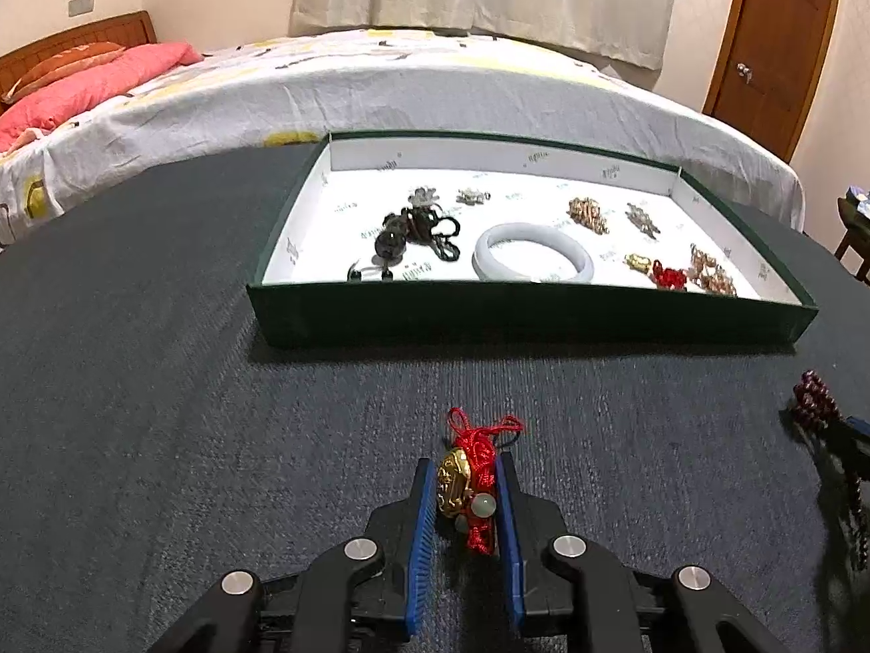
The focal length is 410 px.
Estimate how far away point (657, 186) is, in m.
0.340
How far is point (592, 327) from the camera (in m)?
0.180
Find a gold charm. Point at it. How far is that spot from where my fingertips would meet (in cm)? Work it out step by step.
Where the fingertips would meet: at (465, 474), depth ≈ 13.1 cm
Gold charm: at (454, 474), depth ≈ 11.9 cm
Ahead = object depth − fingertip depth = 11.9 − 13.1 = -1.2 cm
Right of the fingertips ≈ -0.3 cm
Down from the fingertips ≈ -0.3 cm
Total distance = √(ahead² + right² + down²) = √((-1.2)² + (-0.3)² + (-0.3)²) = 1.3 cm
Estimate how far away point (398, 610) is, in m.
0.064
